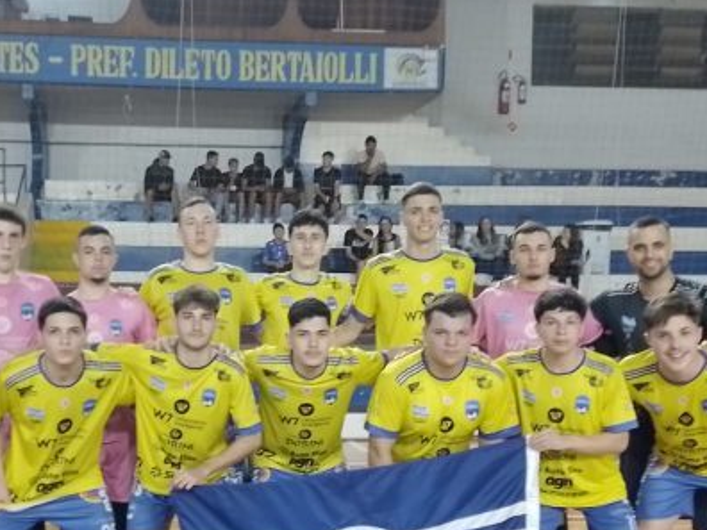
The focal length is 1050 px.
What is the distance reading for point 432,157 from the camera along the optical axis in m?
16.0

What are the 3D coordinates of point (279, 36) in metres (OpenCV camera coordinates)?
(-1.03, -3.09, 14.47)

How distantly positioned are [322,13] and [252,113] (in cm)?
175

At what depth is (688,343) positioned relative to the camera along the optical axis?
3831 millimetres

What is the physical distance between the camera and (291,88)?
569 inches

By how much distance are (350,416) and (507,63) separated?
8553 mm

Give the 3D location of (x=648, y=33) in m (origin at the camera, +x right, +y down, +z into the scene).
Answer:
(4.55, -3.59, 17.40)

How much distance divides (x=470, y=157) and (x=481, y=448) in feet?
41.7

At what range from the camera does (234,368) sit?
3.78m

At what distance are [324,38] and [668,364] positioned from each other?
11373 mm

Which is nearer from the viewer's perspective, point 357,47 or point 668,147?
point 357,47

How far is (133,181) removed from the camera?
49.4 feet

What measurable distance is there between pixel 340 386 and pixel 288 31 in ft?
36.8

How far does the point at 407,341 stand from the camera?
4.71m

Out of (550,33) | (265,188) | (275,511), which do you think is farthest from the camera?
(550,33)

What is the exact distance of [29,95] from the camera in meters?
14.0

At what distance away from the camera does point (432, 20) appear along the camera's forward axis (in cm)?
1501

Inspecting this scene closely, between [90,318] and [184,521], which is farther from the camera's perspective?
[90,318]

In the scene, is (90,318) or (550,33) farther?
(550,33)

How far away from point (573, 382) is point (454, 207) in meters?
12.0

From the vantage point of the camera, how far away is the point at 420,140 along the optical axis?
52.3 ft

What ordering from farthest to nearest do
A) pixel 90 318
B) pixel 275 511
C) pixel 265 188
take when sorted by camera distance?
pixel 265 188, pixel 90 318, pixel 275 511

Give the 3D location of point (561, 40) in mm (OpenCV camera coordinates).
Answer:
(3209, -3505, 17303)
